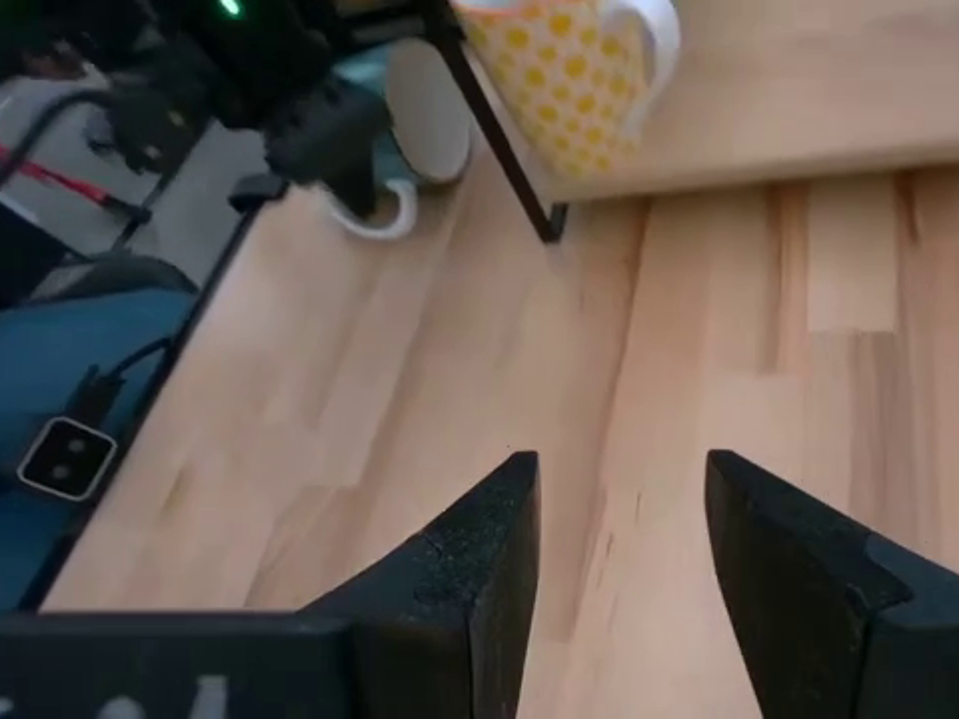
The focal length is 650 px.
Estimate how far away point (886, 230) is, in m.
0.343
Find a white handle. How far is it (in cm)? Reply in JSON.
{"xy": [660, 38], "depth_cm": 28.2}
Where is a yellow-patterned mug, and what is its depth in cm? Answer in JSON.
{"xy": [562, 48], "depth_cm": 29.0}
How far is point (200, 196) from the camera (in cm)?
221.8
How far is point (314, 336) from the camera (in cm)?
43.8
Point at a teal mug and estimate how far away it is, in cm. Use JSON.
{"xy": [398, 70], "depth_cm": 41.7}
